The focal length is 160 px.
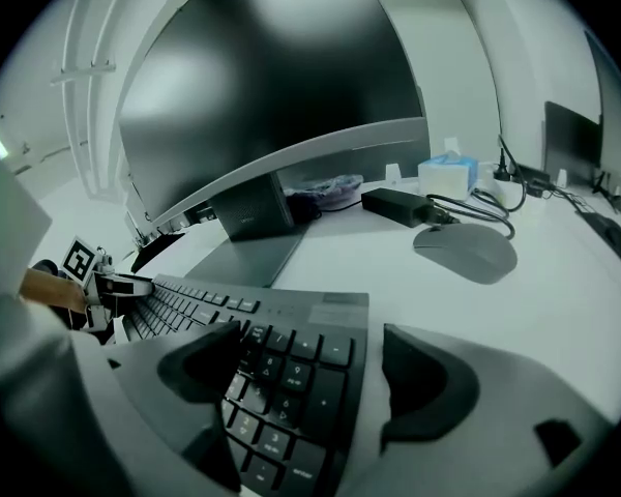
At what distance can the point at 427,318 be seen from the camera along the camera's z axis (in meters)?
0.099

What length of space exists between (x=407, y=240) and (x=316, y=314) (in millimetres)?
152

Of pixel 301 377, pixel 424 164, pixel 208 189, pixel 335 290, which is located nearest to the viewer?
pixel 301 377

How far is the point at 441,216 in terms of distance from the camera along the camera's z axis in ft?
0.566

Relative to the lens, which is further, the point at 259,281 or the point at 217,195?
the point at 217,195

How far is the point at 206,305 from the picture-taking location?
0.143 m

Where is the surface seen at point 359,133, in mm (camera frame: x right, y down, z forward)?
(39, -90, 103)

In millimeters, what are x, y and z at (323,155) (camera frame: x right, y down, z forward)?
(11, -79, 122)

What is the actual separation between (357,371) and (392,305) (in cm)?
6.6

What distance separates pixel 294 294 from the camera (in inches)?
5.03

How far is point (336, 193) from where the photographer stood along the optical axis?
10.87 inches

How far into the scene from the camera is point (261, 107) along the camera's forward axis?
11.1 centimetres

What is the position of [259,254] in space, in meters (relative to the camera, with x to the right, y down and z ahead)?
(-0.081, 0.009, 0.241)

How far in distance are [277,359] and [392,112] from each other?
0.624 feet

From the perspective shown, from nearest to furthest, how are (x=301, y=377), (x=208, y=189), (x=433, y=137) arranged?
(x=301, y=377) → (x=208, y=189) → (x=433, y=137)

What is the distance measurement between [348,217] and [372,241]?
0.317 ft

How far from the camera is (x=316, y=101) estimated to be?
9.9 cm

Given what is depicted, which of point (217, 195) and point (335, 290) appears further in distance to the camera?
point (217, 195)

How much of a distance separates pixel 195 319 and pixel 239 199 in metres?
0.211

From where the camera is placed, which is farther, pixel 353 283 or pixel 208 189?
pixel 208 189

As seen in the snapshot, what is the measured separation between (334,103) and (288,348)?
0.596 feet

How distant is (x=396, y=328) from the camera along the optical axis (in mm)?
71

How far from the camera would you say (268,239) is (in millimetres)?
277
